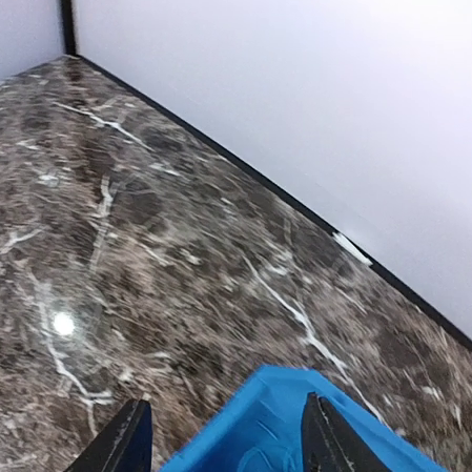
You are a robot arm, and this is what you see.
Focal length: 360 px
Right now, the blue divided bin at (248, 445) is 27 cm from the gripper tips.
